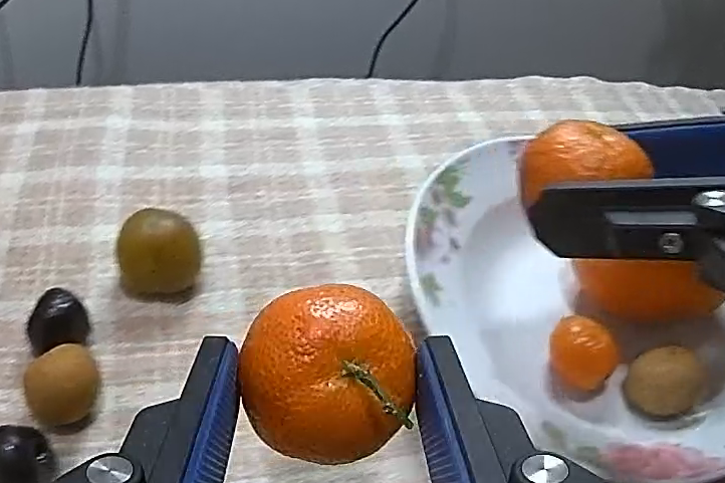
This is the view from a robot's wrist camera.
1. Of the two ends of the x-interval covering the greenish fruit at <159, 251> and the stemmed mandarin at <327, 373>, which, left or right, is set by the stemmed mandarin at <327, 373>?
A: right
B: left
A
2. Towing the greenish fruit at <159, 251> and the stemmed mandarin at <327, 373> away from the lens together, is the greenish fruit at <159, 251> the trailing one?
A: no
B: yes
A
3. What sign is the greenish fruit at <159, 251>'s horizontal offset from centre if leftward counts as positive, positive or negative?
A: positive
B: negative
A
4. Were the stemmed mandarin at <327, 373> and the brown round fruit at <60, 383> swapped, would the camera then see the brown round fruit at <60, 383> to the right or left of the stemmed mandarin at <327, 373>?
A: left
B: right
B
5. Would the dark plum-like fruit at <57, 315> have to move leftward in the picture to reach its centre?
A: no
B: yes
A
6. If a scanner read this picture from top to bottom, which of the greenish fruit at <159, 251> or the stemmed mandarin at <327, 373> would get scanned last?
A: the greenish fruit
B: the stemmed mandarin
B
